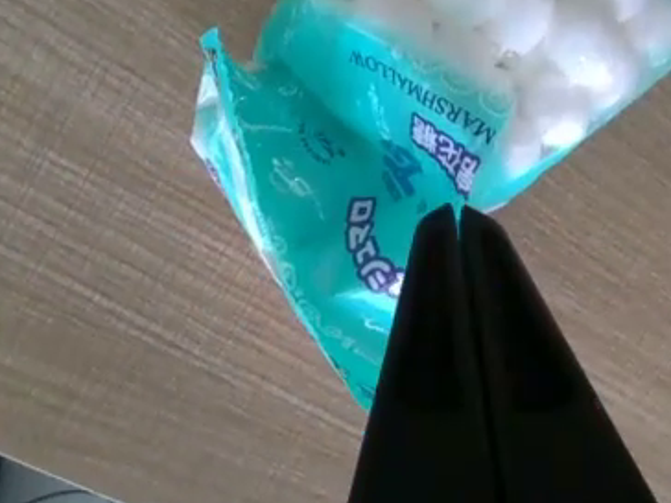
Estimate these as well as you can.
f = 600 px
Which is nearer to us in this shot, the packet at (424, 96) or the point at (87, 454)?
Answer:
The packet at (424, 96).
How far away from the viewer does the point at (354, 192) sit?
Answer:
6.5in.
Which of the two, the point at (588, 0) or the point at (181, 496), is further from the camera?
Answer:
The point at (181, 496).
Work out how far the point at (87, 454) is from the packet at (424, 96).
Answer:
6.9in.
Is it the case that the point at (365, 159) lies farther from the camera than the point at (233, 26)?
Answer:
No.
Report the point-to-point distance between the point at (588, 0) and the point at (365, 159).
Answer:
3.8in.
